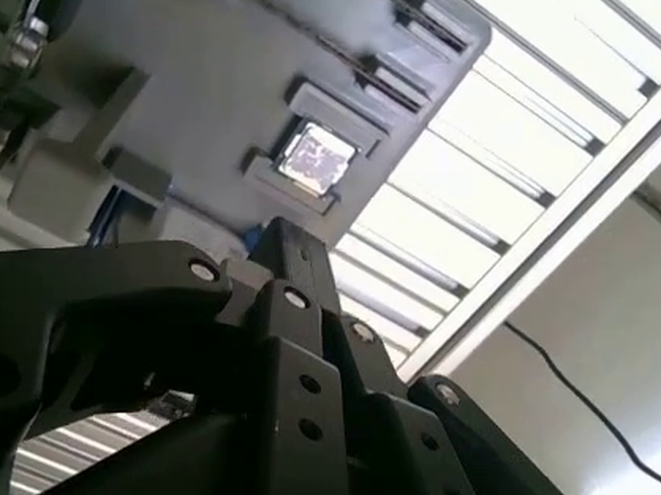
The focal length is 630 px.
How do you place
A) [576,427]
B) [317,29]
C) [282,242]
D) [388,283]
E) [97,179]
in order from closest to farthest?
[282,242]
[97,179]
[317,29]
[388,283]
[576,427]

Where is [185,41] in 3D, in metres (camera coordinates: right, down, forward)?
(-0.075, -0.106, 0.321)

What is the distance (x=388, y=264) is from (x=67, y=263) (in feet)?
1.067

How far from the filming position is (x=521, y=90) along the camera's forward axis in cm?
35.9

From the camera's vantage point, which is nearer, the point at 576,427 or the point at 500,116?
the point at 500,116

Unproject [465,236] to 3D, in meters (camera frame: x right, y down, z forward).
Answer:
(0.084, -0.007, 0.402)

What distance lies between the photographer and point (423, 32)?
0.308 meters

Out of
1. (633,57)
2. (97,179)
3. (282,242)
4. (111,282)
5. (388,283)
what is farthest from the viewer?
(388,283)

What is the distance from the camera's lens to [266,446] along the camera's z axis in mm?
74

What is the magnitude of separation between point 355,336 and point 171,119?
253 millimetres

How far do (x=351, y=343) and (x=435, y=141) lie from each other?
27.0 cm

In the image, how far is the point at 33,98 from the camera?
325 millimetres

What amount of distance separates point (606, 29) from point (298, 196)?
0.607ft

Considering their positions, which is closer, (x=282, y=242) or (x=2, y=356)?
(x=2, y=356)

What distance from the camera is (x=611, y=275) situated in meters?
0.774

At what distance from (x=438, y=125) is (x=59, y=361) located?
308mm

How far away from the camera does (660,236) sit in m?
0.750

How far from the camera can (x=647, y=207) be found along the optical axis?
62.6 centimetres

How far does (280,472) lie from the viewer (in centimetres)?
7.0

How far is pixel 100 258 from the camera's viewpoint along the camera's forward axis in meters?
0.097

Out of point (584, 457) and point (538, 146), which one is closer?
point (538, 146)

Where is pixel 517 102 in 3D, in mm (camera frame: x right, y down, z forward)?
(103, -81, 362)

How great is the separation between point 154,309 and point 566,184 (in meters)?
0.342
